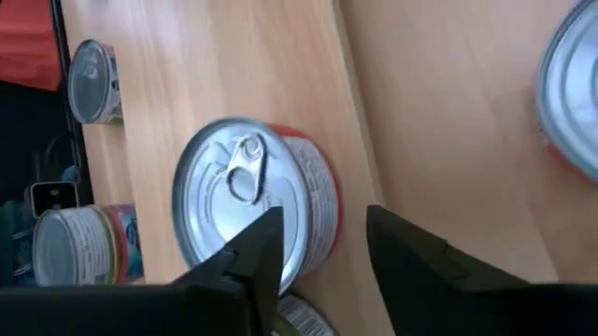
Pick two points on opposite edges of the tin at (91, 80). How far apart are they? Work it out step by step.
Physical span ≈ 8.7 cm
Opposite edges: (88, 40), (96, 122)
Span in the image = √((96 - 88)² + (122 - 40)²) = 82 px
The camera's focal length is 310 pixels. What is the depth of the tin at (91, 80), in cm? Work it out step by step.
Depth = focal length · physical span / span in the image = 310 · 8.7 / 82 = 32.9 cm
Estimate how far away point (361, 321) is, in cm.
14.5
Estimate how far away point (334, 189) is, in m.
0.142
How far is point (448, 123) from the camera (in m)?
0.164
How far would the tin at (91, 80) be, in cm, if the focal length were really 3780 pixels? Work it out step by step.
Depth = focal length · physical span / span in the image = 3780 · 8.7 / 82 = 401.0 cm
